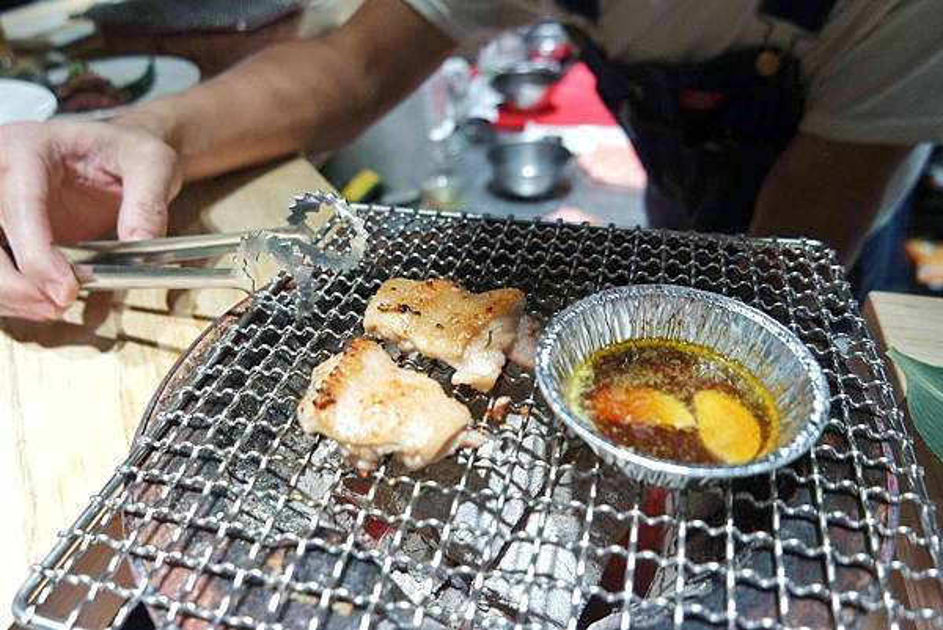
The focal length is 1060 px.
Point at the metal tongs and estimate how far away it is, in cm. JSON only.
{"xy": [289, 249], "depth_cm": 41.4}
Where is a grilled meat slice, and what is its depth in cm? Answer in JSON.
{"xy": [382, 410], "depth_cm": 35.0}
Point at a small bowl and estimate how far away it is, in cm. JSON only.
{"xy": [697, 329], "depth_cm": 39.4}
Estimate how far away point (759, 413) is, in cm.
36.6
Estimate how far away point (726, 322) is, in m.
0.39
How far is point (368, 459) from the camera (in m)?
0.35
